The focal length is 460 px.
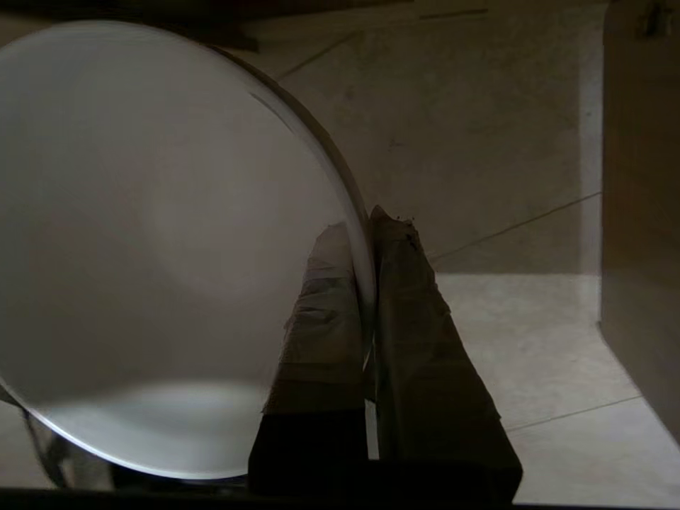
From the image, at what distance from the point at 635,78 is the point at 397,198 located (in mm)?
318

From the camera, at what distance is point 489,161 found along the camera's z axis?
640mm

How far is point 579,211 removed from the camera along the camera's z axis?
25.23 inches

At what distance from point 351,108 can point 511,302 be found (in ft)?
1.231

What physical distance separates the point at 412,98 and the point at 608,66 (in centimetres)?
23.2

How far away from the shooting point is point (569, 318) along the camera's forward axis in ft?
2.288

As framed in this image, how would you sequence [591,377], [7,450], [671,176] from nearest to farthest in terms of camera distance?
[671,176]
[591,377]
[7,450]

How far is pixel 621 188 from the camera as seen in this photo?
51.6cm

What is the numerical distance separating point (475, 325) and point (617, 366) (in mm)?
225

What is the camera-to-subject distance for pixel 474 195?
65.7 cm

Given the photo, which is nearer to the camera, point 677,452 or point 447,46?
point 447,46

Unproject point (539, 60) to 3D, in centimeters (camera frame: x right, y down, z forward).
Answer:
(25.6, -25.0, 59.1)

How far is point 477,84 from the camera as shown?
0.612 m

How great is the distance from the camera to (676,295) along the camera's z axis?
16.79 inches

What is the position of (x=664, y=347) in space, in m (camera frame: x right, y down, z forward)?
(0.325, 0.092, 0.460)

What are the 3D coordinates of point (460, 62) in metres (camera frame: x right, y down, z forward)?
(0.160, -0.254, 0.607)

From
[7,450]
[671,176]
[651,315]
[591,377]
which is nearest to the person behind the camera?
[671,176]

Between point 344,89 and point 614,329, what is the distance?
1.565ft

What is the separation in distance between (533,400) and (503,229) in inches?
11.95

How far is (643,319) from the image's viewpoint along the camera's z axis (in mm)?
500

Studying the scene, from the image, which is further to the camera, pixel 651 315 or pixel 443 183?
pixel 443 183

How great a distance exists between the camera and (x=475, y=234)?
675 mm

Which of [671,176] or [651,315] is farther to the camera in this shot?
[651,315]
